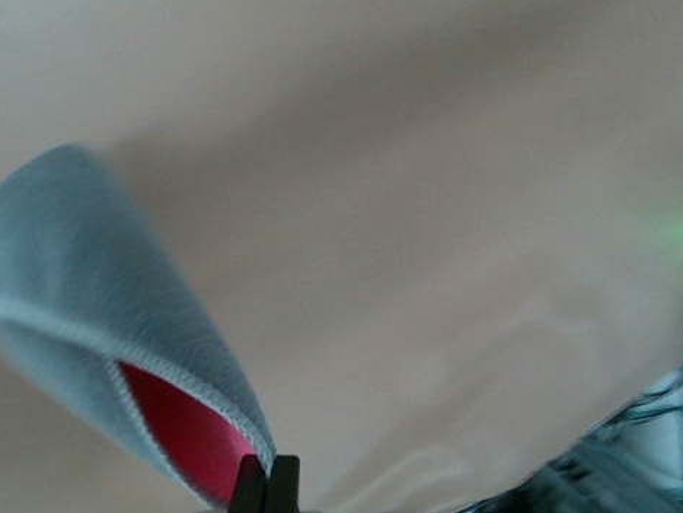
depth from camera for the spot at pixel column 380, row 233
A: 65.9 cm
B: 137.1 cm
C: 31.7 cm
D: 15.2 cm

A

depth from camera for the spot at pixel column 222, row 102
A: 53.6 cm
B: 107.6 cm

A

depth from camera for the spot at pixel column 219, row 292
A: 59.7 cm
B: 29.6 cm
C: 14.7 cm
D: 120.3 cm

A

